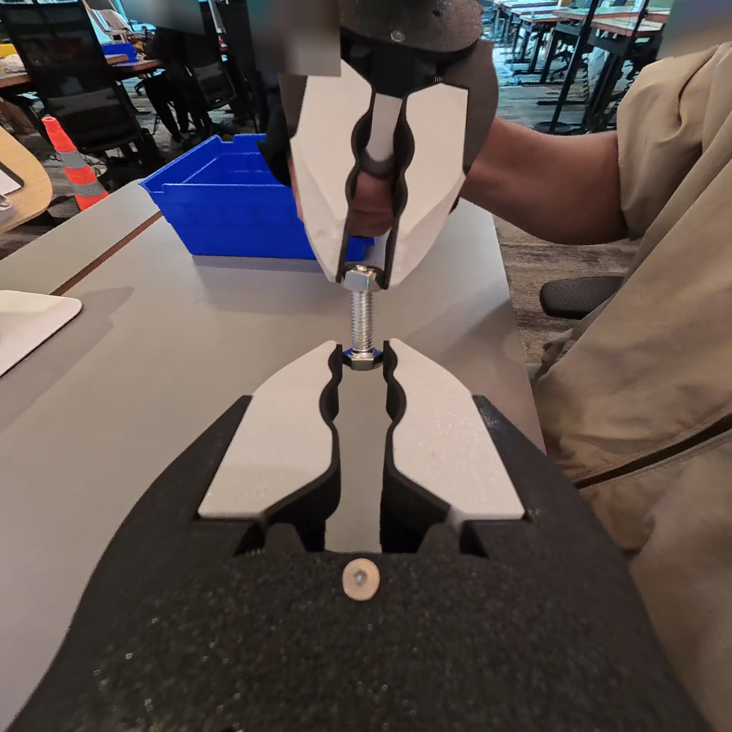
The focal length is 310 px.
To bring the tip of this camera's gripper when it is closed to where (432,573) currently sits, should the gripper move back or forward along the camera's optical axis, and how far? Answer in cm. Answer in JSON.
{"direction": "back", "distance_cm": 9.4}

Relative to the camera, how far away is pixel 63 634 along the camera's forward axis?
183 mm

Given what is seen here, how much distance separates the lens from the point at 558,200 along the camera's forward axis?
0.980 feet

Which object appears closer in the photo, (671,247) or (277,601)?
(277,601)

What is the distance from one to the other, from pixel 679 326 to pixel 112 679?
324 millimetres

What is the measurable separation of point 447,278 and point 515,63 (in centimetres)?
690.8

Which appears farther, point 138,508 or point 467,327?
point 467,327

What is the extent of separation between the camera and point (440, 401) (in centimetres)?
9.2

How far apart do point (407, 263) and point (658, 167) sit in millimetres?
298

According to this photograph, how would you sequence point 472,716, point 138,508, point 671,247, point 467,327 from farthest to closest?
point 467,327 → point 671,247 → point 138,508 → point 472,716

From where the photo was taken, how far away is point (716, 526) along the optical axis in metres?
0.19

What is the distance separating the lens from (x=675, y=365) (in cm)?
22.5

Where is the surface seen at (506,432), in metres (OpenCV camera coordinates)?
(0.037, 0.018, 0.081)

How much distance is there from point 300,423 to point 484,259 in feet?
1.36

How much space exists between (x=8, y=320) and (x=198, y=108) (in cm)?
369.2

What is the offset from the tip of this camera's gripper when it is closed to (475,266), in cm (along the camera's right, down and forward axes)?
(14.8, -12.4, 26.7)

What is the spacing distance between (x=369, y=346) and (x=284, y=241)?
34.5 cm

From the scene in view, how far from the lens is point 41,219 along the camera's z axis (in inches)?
87.48

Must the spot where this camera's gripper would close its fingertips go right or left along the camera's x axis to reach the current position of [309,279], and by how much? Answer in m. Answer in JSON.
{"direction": "left", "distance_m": 0.074}

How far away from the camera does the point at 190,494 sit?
0.07 meters

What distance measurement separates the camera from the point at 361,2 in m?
0.13

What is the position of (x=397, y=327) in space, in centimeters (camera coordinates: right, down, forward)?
(3.5, -4.3, 34.2)

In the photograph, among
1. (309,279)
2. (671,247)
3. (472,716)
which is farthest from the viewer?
(309,279)

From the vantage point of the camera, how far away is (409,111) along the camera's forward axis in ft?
0.41

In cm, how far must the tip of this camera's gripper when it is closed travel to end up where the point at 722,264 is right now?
24.7

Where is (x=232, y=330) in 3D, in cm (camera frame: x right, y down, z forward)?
(-15.3, -4.1, 35.2)

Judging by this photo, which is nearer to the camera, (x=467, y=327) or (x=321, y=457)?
(x=321, y=457)
